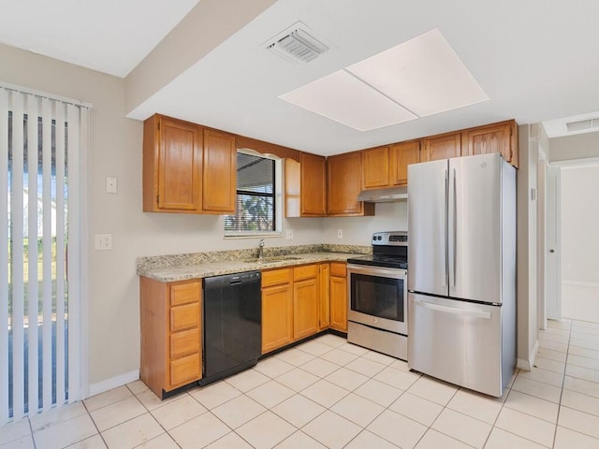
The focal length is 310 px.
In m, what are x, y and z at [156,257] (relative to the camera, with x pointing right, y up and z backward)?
(-1.28, -0.30, -2.81)

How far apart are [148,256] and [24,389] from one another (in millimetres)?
1184

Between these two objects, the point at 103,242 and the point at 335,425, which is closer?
the point at 335,425

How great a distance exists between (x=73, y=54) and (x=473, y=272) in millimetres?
3374

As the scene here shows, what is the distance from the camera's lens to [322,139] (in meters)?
3.40

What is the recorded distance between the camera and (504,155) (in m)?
2.72

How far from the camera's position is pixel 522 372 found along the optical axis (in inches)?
110

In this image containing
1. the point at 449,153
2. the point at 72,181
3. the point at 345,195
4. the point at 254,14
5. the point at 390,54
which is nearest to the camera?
the point at 254,14

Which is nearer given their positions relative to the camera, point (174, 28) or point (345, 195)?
point (174, 28)

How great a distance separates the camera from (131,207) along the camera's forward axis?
2.67 m

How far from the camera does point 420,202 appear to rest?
274 centimetres

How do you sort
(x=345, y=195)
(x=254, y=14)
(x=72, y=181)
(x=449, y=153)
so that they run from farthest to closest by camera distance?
(x=345, y=195), (x=449, y=153), (x=72, y=181), (x=254, y=14)

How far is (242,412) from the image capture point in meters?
2.19

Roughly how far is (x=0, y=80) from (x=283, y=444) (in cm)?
295

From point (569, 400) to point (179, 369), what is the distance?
2.92m

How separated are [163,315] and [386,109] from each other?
2.41 metres

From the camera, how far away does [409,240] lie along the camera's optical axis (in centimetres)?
284

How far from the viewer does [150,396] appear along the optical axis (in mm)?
2432

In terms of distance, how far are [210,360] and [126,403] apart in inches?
25.0

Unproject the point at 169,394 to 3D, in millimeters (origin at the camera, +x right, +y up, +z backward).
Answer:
(-986, -1292, -2393)

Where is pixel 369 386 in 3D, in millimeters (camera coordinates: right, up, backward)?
(565, -1315, -2547)

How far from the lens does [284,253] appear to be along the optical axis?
398 cm

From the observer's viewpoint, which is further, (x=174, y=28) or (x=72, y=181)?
(x=72, y=181)
